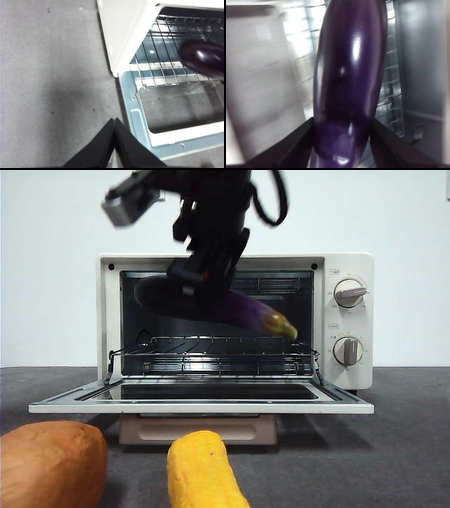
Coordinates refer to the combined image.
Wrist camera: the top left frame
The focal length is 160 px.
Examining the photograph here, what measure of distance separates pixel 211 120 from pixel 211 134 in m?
0.073

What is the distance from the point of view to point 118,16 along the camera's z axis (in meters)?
0.253

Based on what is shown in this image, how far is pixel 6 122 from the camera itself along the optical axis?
263 millimetres

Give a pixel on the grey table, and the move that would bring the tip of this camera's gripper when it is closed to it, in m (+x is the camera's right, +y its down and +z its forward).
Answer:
[52, 87], offset (-0.120, -0.023, 0.183)

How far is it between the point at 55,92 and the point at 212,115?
13.55 inches

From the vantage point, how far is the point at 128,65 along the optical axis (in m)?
0.311

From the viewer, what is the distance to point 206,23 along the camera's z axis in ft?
1.405

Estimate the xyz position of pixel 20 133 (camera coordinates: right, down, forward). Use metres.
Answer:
(-0.154, 0.081, 0.262)

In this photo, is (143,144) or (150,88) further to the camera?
(150,88)

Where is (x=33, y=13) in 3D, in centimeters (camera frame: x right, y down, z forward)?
(-18.9, -16.4, 37.1)

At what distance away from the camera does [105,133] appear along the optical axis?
9.6 cm

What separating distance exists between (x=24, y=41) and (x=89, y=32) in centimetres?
14.1

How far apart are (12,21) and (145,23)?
309 mm

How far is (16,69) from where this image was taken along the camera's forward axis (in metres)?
0.306

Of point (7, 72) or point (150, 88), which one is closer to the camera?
point (7, 72)

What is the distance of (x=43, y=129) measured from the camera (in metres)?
0.272

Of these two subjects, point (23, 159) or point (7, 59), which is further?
point (7, 59)

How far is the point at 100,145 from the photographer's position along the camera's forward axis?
8.3cm
